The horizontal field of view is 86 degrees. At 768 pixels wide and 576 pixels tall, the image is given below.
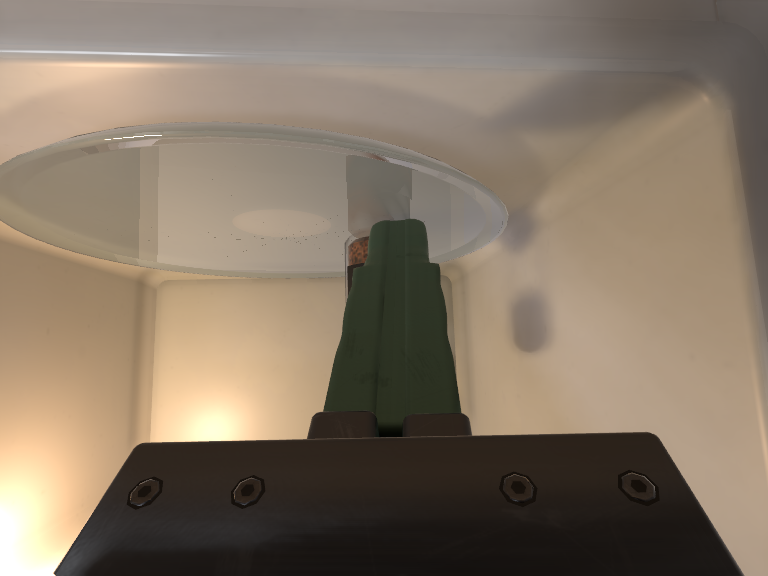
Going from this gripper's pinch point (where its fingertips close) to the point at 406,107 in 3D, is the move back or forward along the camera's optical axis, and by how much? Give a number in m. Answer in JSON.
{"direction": "back", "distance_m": 0.030}

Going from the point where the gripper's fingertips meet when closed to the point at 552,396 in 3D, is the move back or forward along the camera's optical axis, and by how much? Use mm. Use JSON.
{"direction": "forward", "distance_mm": 63}

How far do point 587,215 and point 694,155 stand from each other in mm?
61

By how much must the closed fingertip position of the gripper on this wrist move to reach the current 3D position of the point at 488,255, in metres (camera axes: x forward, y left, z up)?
(0.162, -0.078, 0.006)

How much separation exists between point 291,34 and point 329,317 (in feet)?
0.993

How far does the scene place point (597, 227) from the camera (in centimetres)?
18.5

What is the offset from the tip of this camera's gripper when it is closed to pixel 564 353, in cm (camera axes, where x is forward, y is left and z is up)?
(4.9, -8.9, -5.4)

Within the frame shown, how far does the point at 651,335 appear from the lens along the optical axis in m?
0.153

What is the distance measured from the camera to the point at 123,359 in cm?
34.9

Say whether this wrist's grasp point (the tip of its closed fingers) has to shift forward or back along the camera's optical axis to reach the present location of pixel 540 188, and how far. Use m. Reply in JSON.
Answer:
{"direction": "forward", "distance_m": 0.046}

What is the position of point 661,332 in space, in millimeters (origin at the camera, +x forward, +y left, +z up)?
(148, -100, -16)

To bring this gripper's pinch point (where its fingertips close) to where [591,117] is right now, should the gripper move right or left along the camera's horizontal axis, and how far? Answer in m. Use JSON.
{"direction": "right", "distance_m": 0.068}

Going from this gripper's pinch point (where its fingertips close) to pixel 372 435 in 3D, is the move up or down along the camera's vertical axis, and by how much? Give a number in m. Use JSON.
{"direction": "down", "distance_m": 0.046}

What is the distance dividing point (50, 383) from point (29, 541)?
92 mm

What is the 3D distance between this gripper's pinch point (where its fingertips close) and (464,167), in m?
0.050

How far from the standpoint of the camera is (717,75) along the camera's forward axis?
0.406 feet

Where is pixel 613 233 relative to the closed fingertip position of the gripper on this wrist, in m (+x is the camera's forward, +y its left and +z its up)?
(0.007, -0.091, 0.003)

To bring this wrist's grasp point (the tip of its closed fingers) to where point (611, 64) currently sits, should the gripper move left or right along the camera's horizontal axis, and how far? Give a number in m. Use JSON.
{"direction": "right", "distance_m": 0.062}

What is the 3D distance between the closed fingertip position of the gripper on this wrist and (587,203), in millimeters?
95

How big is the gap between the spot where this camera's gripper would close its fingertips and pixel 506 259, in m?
0.150
